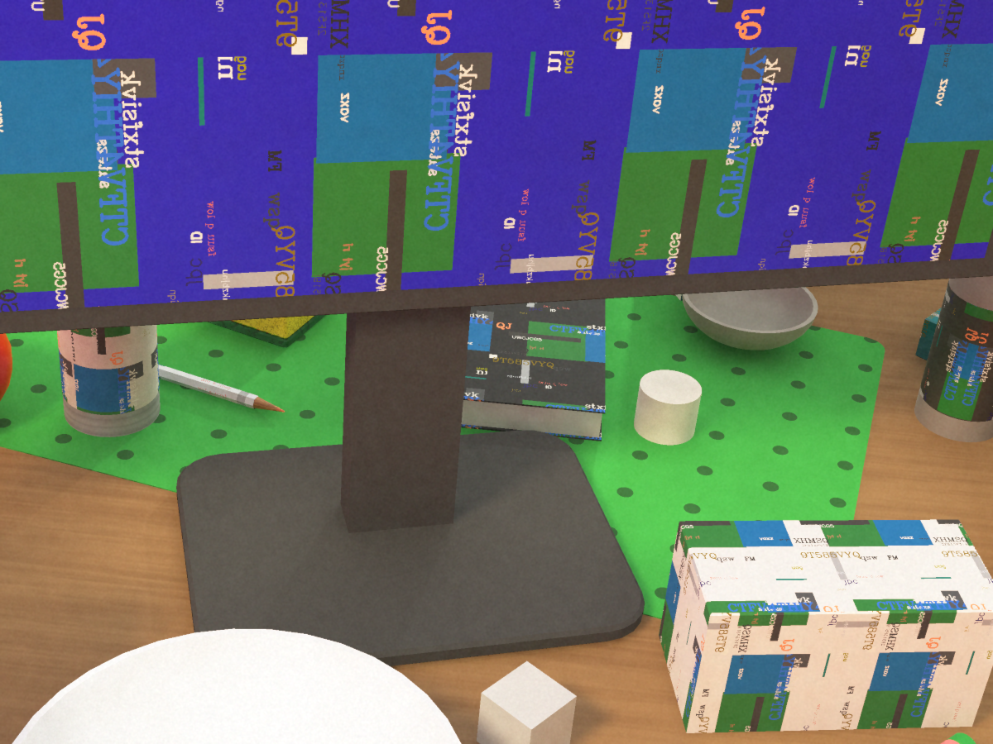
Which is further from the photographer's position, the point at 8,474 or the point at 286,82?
the point at 8,474

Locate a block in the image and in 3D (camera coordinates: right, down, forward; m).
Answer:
[525, 709], at (0.013, 0.147, 0.681)

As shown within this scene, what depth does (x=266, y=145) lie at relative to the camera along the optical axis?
66.5 centimetres

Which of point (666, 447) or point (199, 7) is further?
point (666, 447)

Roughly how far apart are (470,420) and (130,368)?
0.194 meters

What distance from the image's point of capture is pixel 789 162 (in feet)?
2.406

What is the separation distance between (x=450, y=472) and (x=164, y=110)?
24.8 cm

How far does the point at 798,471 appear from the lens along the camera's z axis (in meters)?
0.898

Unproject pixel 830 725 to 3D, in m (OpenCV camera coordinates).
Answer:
(0.154, 0.163, 0.725)

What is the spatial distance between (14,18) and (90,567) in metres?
0.291

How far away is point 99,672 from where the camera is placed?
647mm

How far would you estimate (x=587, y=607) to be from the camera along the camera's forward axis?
770 millimetres

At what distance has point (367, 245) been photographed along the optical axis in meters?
0.703

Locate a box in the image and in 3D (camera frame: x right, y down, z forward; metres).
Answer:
[827, 625], at (0.145, 0.111, 0.689)

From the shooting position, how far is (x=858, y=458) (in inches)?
35.97

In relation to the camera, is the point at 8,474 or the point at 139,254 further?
the point at 8,474

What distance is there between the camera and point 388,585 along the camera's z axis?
2.532 ft

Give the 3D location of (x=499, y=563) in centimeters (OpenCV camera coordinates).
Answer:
(0.1, 9.7, 79.3)

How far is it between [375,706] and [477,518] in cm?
17.3
